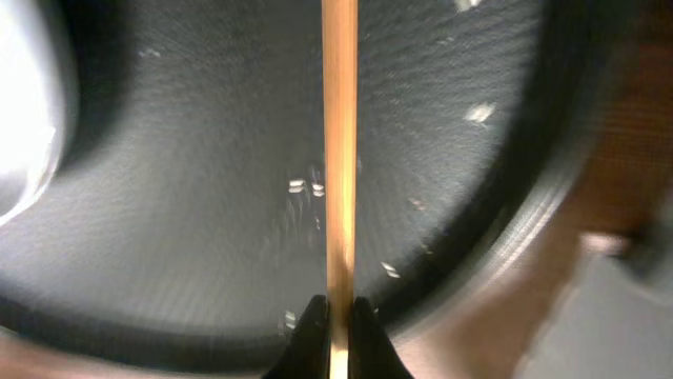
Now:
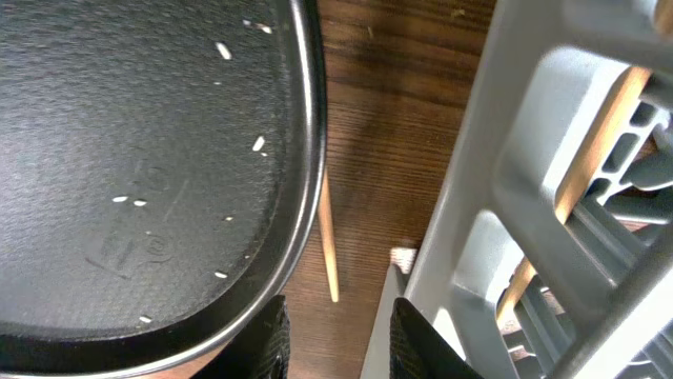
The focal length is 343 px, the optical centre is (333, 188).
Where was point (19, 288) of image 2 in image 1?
[168, 273]
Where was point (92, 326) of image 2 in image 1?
[229, 314]
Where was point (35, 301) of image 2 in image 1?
[179, 286]
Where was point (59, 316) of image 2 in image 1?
[199, 302]
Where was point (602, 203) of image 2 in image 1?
out of view
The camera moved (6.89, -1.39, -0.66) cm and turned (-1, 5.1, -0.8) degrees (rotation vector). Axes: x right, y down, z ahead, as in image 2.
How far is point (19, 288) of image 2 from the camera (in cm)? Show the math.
In image 1: (168, 273)
Lens distortion: small
Without the rotation = (168, 273) rotated by (1, -5.1, 0.8) degrees = (128, 268)
Parallax in x = 128 - 19 = 109 px
Pixels from centre = 128 - 333 = -205 px
Depth = (focal length · move right - pixels from centre · move ahead) / parallax = (343 · 6.89 - (-205) · (-0.66)) / 109 = (2363.27 - 135.3) / 109 = 2227.97 / 109 = 20.4 cm
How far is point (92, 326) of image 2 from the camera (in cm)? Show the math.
In image 1: (229, 314)
Lens distortion: small
Without the rotation = (229, 314) rotated by (1, -5.1, 0.8) degrees = (194, 309)
Parallax in x = 194 - 92 = 102 px
Pixels from centre = 194 - 333 = -139 px
Depth = (focal length · move right - pixels from centre · move ahead) / parallax = (343 · 6.89 - (-139) · (-0.66)) / 102 = (2363.27 - 91.74) / 102 = 2271.53 / 102 = 22.3 cm
